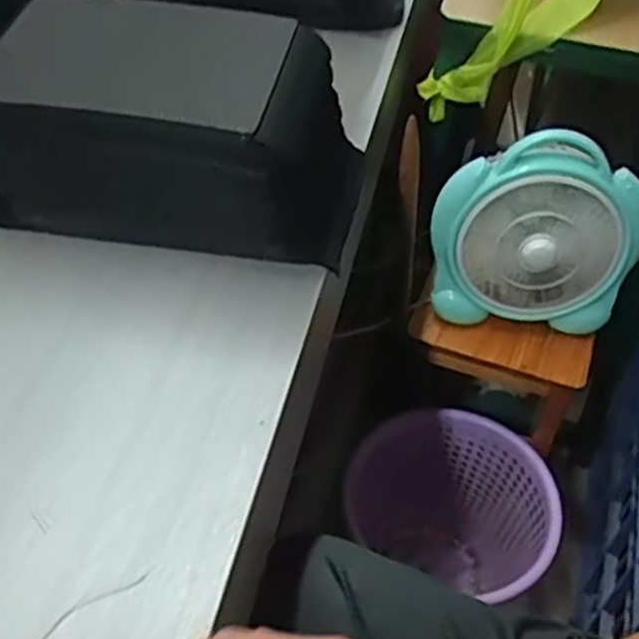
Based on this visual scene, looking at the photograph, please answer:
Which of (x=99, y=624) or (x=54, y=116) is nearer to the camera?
(x=99, y=624)

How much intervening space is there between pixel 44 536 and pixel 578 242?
25.95 inches

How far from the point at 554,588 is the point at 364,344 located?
475mm

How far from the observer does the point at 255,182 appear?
549 mm

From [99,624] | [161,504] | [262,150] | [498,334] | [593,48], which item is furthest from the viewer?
[498,334]

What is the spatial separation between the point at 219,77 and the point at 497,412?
2.760 ft

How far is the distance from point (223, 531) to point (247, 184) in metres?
0.240

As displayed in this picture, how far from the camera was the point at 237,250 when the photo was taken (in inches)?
23.85

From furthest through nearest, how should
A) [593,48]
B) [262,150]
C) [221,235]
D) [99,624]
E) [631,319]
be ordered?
1. [631,319]
2. [593,48]
3. [221,235]
4. [262,150]
5. [99,624]

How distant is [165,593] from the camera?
0.438m

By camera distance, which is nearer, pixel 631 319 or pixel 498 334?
pixel 498 334

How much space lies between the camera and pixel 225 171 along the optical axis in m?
0.546

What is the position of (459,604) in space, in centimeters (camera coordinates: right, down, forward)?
(9.7, 19.8, 53.5)

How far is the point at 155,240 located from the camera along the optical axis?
24.06 inches

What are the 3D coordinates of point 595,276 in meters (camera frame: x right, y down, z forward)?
(0.320, -0.050, 0.907)

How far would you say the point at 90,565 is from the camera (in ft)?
1.467

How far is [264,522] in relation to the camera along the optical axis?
0.608 meters

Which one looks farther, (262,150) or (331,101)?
(331,101)

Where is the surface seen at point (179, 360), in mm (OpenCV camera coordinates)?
(-100, 30, 553)

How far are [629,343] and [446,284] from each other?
0.628 meters

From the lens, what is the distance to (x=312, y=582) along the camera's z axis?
1.861ft

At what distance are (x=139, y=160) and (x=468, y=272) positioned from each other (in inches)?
19.03

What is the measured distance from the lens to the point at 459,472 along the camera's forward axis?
1119mm
